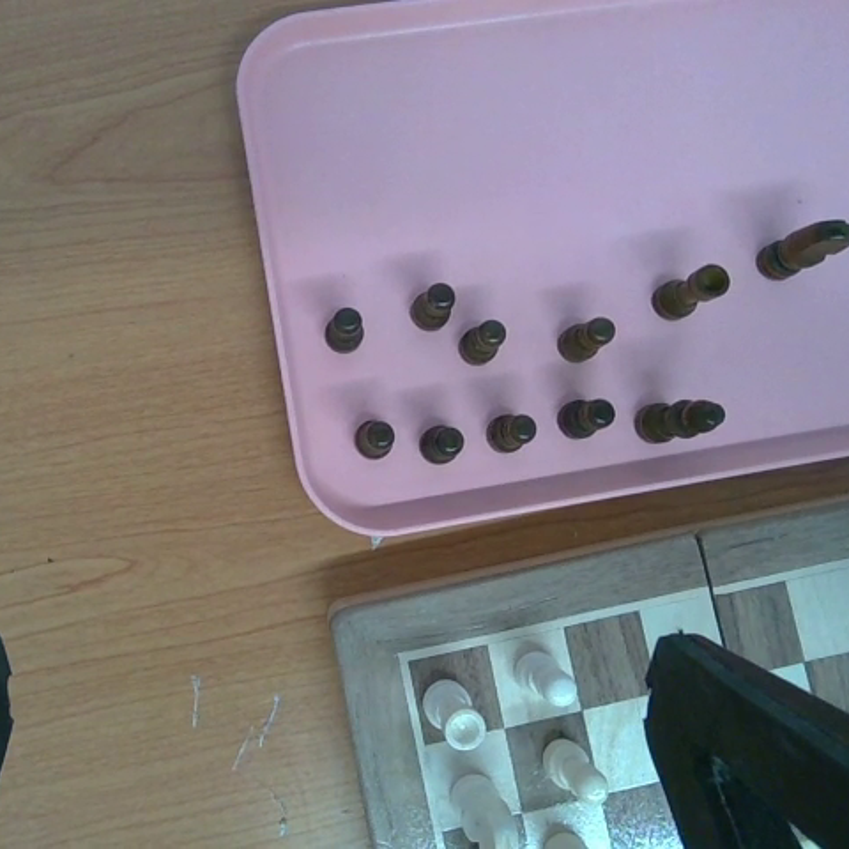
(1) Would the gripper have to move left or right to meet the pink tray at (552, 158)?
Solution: Right.
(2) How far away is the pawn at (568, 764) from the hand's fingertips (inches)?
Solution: roughly 7.3 in
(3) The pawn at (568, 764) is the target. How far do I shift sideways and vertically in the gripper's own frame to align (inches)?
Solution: It's 3.3 in to the right and 5.3 in down.
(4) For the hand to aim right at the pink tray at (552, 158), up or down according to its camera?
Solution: Shift up.
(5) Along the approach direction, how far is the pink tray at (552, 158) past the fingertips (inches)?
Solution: Close to 9.8 in.
